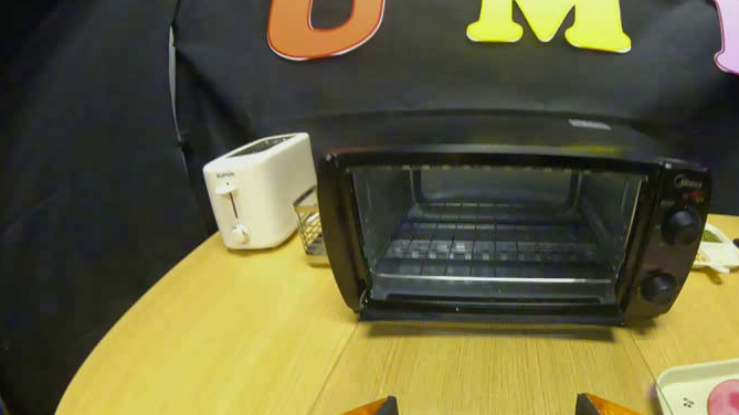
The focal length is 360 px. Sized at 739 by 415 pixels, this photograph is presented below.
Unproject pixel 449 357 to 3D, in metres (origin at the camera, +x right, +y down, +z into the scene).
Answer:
(0.062, 0.145, 0.272)

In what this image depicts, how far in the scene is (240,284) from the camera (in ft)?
1.483

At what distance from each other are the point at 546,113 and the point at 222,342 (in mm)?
648

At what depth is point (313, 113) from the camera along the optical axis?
0.706 meters

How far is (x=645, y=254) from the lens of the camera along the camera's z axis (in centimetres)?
21.4

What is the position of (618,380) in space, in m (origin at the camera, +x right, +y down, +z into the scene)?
(0.188, 0.156, 0.195)

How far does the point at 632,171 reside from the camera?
201 mm

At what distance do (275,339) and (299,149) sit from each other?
362 millimetres

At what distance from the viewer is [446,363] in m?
0.265

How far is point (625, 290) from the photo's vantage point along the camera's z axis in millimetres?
235

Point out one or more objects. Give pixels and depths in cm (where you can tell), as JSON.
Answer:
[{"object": "black electric oven", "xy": [511, 229]}, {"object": "wire rack", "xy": [309, 223]}, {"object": "white toaster", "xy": [260, 190], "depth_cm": 48.6}]

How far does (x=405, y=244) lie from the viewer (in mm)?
382

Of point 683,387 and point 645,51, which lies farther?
point 645,51

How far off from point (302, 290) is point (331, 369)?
143mm

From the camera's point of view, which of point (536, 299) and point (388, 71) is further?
point (388, 71)

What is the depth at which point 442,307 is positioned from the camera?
294 mm

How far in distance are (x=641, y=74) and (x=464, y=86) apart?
347 mm

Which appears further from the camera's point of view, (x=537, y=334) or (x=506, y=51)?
(x=506, y=51)
